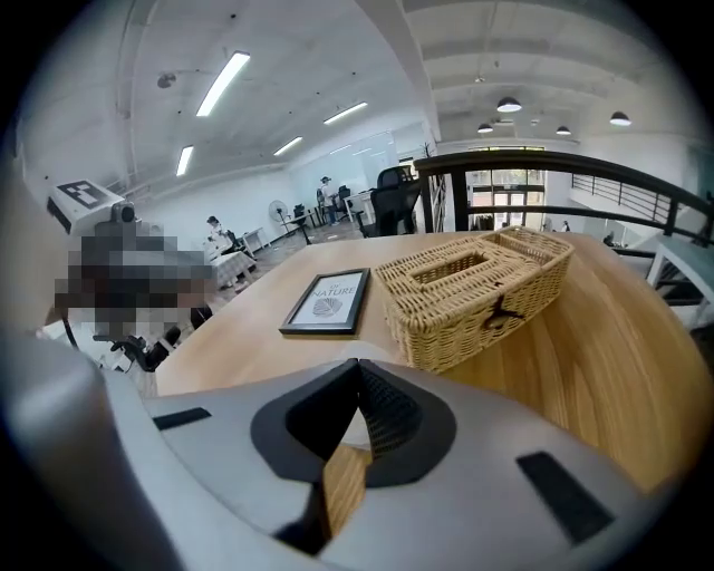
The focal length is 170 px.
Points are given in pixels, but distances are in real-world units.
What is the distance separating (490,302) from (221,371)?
0.461 metres

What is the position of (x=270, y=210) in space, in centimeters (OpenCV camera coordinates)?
(-350.4, -274.1, 588.7)

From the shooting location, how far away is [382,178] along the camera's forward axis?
125.7cm

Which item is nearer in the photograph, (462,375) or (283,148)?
(462,375)

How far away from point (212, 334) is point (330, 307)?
15.22 inches

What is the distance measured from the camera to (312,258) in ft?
2.211

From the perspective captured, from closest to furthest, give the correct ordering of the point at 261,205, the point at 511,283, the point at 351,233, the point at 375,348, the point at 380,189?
the point at 511,283
the point at 375,348
the point at 380,189
the point at 351,233
the point at 261,205

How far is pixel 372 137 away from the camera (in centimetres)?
424.2

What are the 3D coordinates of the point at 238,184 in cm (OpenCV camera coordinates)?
(-435.9, -342.4, 478.4)

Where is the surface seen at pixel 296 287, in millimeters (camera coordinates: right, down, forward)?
(-192, 22, 489)

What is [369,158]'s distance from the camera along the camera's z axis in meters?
4.662

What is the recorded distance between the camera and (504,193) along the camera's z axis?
18.096 ft

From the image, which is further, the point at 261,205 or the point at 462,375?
the point at 261,205

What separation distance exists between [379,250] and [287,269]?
1.229ft

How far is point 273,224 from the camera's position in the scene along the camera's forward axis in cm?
621.9

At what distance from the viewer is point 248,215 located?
533.2 centimetres

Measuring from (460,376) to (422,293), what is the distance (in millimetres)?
117

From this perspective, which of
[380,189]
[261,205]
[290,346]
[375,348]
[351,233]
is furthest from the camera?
[261,205]

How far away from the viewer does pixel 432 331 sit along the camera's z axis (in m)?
0.141

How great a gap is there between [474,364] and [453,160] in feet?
2.456

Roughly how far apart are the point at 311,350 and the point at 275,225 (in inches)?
285.98

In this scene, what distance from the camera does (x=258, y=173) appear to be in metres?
5.256

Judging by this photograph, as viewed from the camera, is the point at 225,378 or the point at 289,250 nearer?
the point at 225,378
